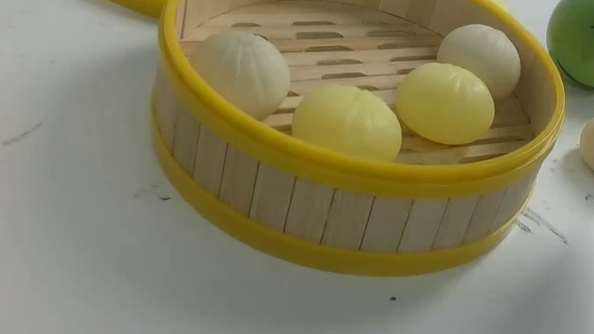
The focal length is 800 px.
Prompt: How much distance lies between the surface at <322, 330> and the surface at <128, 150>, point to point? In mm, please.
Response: It's about 145 mm.

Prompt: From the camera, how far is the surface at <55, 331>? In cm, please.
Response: Maybe 33.9 cm.

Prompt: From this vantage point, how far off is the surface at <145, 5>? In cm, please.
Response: The camera is 52.7 cm from the surface at <145, 5>.

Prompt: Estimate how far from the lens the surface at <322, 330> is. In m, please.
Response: I'd say 0.361 m.

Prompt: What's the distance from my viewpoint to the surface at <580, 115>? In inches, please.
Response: The depth is 21.2 in.

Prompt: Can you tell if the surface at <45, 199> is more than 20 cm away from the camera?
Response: yes

